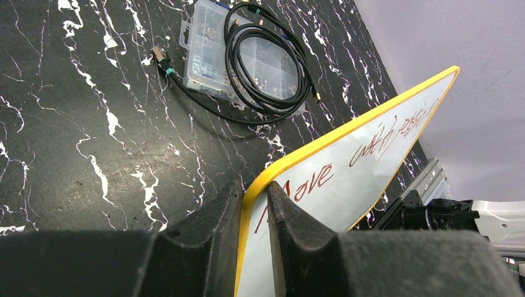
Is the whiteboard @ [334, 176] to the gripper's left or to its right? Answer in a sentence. Horizontally, the whiteboard @ [334, 176] is offset from the gripper to the right.
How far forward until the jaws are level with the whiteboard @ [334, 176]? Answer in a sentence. Along the gripper's pointing direction, the whiteboard @ [334, 176] lies ahead of the fingertips by 4.1 cm.
